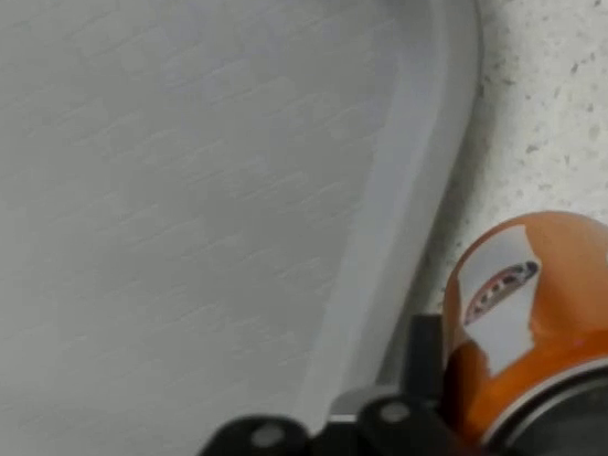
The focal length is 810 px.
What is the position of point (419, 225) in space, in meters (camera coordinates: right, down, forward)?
(0.030, -0.001, 0.208)

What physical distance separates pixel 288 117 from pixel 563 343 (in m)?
0.120

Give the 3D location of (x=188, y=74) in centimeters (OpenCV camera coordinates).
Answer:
(-3.0, -4.1, 22.6)

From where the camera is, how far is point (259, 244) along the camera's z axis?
23.3 centimetres

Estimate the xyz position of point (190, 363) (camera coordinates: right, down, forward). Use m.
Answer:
(-0.033, 0.040, 0.245)

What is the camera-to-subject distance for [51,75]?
9.15 inches

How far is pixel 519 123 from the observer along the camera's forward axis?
215 millimetres

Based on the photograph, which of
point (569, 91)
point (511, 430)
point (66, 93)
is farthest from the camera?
point (66, 93)

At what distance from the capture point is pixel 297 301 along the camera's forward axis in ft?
0.770

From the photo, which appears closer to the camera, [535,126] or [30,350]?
[535,126]

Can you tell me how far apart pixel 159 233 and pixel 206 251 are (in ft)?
0.046

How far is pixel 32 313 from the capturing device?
9.81 inches

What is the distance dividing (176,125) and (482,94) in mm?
84

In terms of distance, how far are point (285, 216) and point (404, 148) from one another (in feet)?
0.133

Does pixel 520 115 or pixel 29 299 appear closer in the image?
pixel 520 115

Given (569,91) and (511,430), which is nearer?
(511,430)

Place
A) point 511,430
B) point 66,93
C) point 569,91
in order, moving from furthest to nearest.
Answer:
1. point 66,93
2. point 569,91
3. point 511,430

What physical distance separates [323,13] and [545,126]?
6.6 centimetres

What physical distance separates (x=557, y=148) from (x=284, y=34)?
7.9cm

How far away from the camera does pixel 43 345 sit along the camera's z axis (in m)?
0.251

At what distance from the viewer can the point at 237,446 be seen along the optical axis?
0.116m

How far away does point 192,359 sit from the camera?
0.244m

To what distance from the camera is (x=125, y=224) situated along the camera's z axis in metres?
0.238
